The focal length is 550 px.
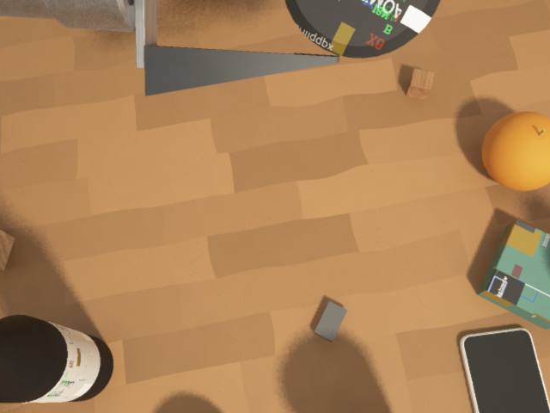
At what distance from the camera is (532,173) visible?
1.690 ft

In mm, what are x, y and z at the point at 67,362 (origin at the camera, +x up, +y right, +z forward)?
(-116, -154, 413)

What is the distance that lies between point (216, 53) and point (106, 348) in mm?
312

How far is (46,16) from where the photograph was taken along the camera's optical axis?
1.139 ft

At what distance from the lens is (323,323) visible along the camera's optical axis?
0.521 metres

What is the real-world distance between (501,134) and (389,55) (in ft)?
0.558

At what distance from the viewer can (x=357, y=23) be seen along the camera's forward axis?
0.894 feet

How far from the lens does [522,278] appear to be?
514 millimetres

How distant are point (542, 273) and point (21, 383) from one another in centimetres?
45.0

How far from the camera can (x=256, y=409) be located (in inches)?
19.94

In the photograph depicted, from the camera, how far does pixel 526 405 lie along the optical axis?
49.4cm

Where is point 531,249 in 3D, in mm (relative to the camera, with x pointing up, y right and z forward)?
(-42, 248, 523)

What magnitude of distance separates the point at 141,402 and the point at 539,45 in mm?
578

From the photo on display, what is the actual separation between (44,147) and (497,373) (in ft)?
1.681

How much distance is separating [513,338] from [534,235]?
0.333ft

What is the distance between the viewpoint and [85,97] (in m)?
0.617

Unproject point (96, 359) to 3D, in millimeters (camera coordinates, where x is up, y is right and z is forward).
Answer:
(-131, -153, 477)

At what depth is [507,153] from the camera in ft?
1.702
